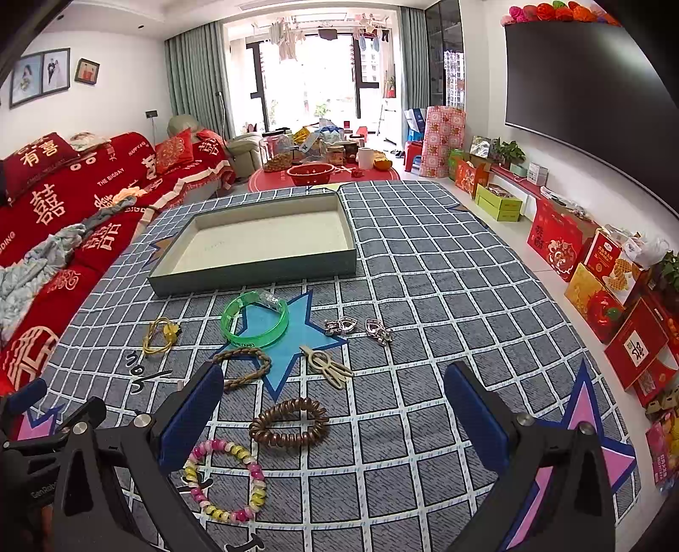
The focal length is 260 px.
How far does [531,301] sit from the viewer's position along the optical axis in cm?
26.4

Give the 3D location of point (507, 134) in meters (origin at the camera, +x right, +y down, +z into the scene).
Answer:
(1.666, -1.476, 1.731)

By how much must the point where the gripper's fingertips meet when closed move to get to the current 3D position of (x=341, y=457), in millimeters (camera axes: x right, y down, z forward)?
(5, 85, 34)

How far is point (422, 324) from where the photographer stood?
0.258 m

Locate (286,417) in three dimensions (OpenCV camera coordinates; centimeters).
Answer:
(-3.7, 10.3, 19.2)

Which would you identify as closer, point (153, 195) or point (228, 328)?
point (228, 328)

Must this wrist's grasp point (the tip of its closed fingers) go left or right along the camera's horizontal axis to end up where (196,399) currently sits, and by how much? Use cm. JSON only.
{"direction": "left", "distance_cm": 5.0}

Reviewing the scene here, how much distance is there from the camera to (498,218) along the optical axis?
1618 mm

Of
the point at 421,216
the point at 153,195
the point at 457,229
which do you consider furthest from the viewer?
the point at 153,195

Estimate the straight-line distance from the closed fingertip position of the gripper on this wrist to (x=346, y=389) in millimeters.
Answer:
95

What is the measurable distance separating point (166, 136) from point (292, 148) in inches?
92.02

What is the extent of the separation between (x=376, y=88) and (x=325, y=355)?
5.159 metres

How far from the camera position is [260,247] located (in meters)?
0.390

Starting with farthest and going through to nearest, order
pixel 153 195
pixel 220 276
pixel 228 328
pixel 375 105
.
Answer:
pixel 375 105
pixel 153 195
pixel 220 276
pixel 228 328

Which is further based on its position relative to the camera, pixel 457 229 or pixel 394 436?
pixel 457 229

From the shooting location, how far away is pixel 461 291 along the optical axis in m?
0.292

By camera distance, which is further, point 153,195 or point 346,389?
point 153,195

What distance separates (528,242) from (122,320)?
6.500 ft

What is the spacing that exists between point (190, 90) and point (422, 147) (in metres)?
3.030

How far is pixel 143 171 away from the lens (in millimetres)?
1593

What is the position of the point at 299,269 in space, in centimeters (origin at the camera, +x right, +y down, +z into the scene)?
(-4.0, -2.5, 31.6)

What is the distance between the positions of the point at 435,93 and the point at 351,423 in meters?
3.651

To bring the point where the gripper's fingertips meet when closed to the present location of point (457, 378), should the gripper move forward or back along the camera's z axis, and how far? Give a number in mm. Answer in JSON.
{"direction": "back", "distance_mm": 40}

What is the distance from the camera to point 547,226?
1154 mm

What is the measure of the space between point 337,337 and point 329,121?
5.144 ft

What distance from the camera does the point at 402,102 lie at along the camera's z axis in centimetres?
267.5

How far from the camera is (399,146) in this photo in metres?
3.289
